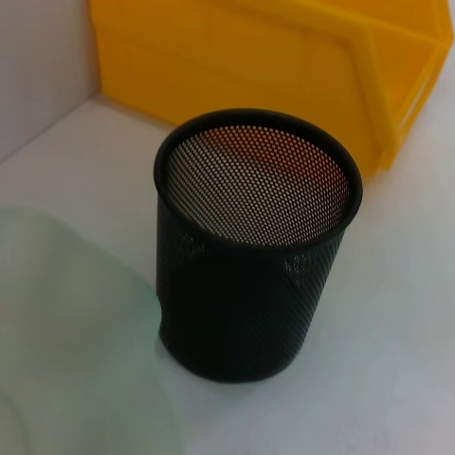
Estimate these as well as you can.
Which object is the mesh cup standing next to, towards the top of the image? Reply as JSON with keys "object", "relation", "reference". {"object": "mesh cup", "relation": "next to", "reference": "plastic bin"}
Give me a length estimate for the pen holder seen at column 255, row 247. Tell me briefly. Estimated 0.125 m.
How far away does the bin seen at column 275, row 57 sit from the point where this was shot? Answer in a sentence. The camera is 0.321 m from the bin seen at column 275, row 57.
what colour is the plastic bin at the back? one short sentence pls The plastic bin is yellow-orange.
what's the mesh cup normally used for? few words holding pens and pencils
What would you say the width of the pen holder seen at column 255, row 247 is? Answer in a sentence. It's about 0.075 m across.
